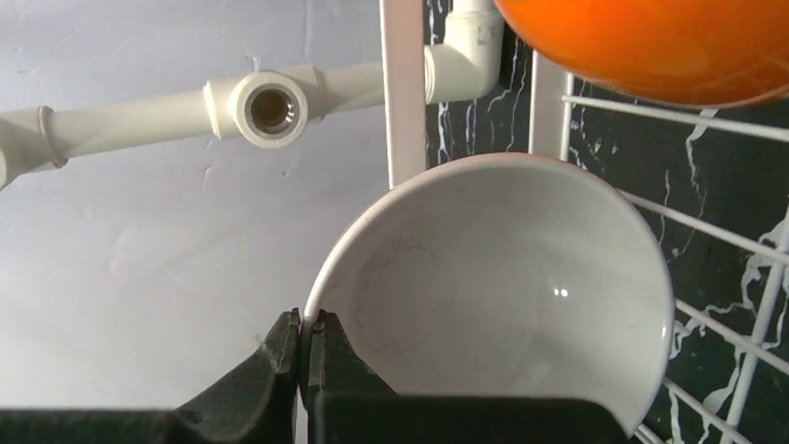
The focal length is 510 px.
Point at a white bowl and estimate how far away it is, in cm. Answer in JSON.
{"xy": [493, 286], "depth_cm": 17.1}
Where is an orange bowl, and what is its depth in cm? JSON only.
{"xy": [714, 41], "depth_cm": 9.1}
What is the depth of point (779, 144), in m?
0.154
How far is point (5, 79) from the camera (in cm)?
46.0
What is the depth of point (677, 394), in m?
0.209
